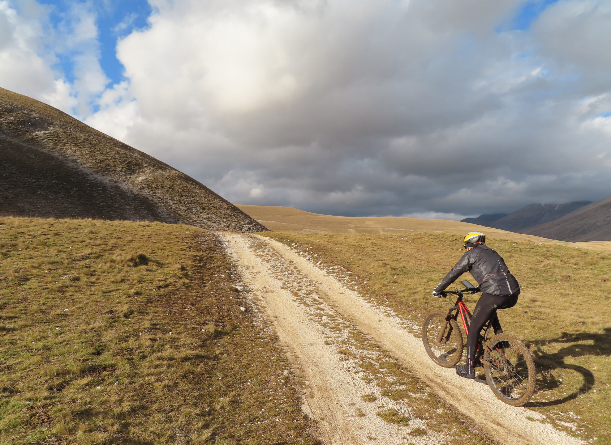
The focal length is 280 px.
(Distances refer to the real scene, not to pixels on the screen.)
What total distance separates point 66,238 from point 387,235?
30270 millimetres

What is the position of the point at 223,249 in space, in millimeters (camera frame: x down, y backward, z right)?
(2439, -24906, -7357)

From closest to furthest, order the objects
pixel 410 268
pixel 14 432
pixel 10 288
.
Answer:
pixel 14 432 < pixel 10 288 < pixel 410 268

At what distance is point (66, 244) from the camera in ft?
56.1

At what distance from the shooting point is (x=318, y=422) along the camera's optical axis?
5836mm

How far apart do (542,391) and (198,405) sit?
8.27 m

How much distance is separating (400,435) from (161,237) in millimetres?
23097

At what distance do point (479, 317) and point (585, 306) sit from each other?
11253 millimetres

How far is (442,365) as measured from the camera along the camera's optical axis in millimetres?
8062

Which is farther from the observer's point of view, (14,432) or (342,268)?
(342,268)

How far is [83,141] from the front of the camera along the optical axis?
207 ft

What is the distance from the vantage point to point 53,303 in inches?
405

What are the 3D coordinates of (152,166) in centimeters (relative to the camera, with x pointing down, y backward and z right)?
(-1392, -6856, -3798)

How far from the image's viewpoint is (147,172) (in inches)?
2532

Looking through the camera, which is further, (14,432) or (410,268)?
(410,268)

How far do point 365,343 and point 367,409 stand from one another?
3.49 meters

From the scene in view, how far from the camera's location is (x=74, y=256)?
15.3 m

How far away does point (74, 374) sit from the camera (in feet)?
21.9

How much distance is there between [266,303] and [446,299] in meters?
9.09

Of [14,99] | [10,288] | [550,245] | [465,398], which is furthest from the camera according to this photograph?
[14,99]

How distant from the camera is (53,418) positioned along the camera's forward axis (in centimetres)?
527

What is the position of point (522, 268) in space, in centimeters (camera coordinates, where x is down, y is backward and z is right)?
(330, -1986, 1558)
